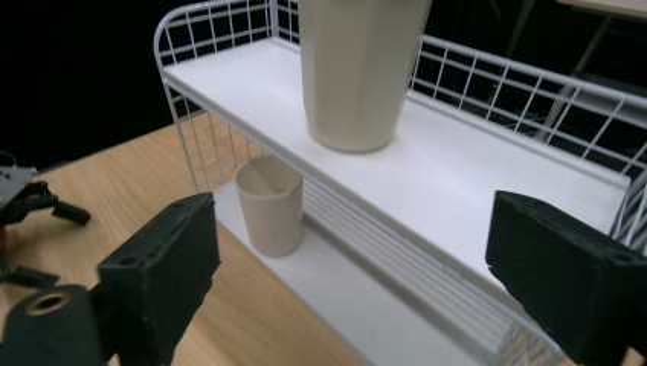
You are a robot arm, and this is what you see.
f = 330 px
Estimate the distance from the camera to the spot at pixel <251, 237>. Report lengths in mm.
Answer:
383
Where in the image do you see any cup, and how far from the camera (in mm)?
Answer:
<270, 206>, 331 millimetres
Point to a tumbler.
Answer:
<359, 69>
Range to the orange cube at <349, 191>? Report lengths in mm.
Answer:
No orange cube visible
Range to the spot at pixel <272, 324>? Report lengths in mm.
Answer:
345
